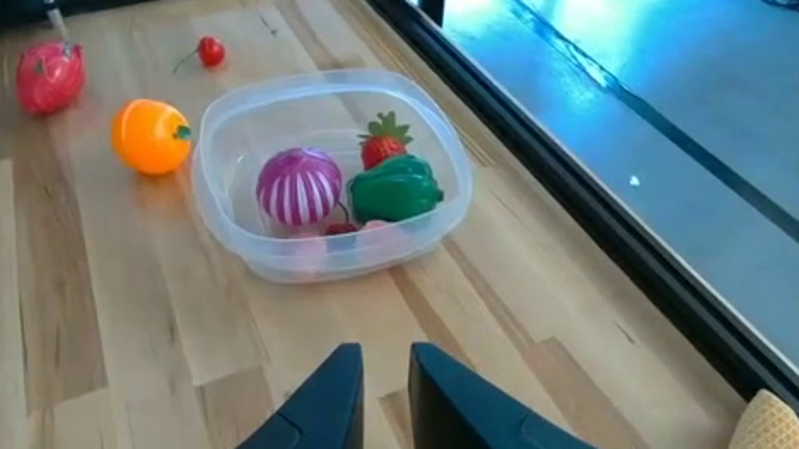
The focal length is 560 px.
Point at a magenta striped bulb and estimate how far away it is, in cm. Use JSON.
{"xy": [297, 185], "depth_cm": 34.9}
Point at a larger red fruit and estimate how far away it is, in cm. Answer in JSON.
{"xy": [50, 75], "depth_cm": 44.0}
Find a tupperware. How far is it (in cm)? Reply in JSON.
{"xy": [333, 178], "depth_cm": 36.0}
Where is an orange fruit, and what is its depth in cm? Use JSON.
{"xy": [152, 137], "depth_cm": 38.7}
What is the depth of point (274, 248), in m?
0.326
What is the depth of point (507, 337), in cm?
32.6
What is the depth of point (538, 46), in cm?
227.4
